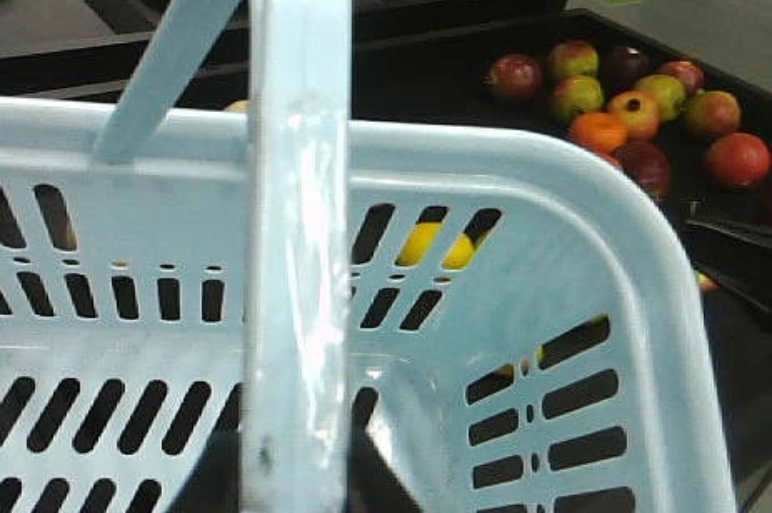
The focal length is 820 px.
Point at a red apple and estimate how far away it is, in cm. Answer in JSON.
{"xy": [737, 159], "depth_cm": 111.7}
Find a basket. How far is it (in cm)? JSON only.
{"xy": [24, 317], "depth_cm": 33.3}
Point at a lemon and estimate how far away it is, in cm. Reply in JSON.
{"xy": [412, 258], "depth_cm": 29.3}
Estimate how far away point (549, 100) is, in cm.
126.8
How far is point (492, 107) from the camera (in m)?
1.273
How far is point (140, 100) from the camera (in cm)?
19.4
